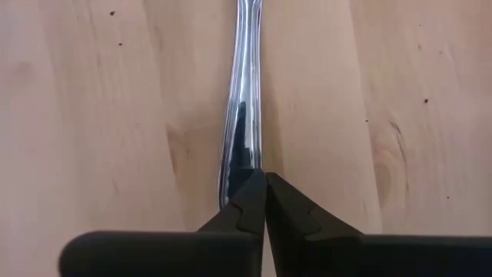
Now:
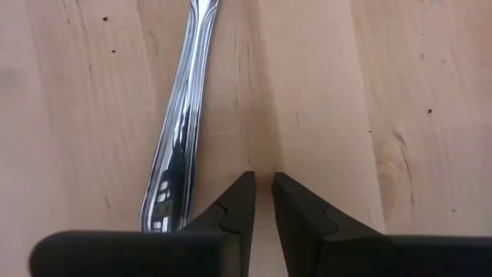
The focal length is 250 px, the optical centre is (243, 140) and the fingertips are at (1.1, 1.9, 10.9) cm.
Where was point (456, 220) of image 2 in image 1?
[450, 207]
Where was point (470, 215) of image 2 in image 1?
[464, 203]
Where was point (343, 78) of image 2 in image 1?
[341, 71]
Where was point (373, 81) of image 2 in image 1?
[371, 75]
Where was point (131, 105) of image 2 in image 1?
[138, 95]
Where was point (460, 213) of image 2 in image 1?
[455, 201]
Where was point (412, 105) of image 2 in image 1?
[408, 95]
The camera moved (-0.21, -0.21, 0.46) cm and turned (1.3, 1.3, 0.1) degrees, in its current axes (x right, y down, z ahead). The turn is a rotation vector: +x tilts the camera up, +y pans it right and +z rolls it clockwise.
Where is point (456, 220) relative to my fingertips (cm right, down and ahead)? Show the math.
Same point in image 1: (450, 207)
Lens distortion: small
Corrected for the turn = (450, 207) rotated by (-1.3, -1.3, -0.1) degrees = (442, 211)
Shift in x = 442 - 456 = -14 px
Pixels from centre = 442 - 243 = 199 px
Depth = (focal length * move right - pixels from centre * move ahead) / shift = (250 * (-0.21) - 199 * 0.46) / (-14) = (-52.5 - 91.54) / (-14) = -144.04 / (-14) = 10.3 cm
Right of the camera: about 8.9 cm
Down from the camera: about 3.4 cm
From the fingertips = (right, down, depth) - fingertips = (8.9, 3.4, 10.3) - (1.1, 1.9, 10.9) = (7.8, 1.5, -0.6) cm
Would the fingertips close on that exact spot? no
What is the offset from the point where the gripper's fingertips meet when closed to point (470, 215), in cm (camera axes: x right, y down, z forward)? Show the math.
Same point in image 1: (464, 203)
Lens distortion: small, but the shift is too small to rely on once the turn is undone
Depth: about 10.4 cm
Right of the camera: about 9.6 cm
Down from the camera: about 3.2 cm
From the fingertips = (right, down, depth) - fingertips = (9.6, 3.2, 10.4) - (1.1, 1.9, 10.9) = (8.5, 1.3, -0.5) cm
Would the fingertips close on that exact spot? no
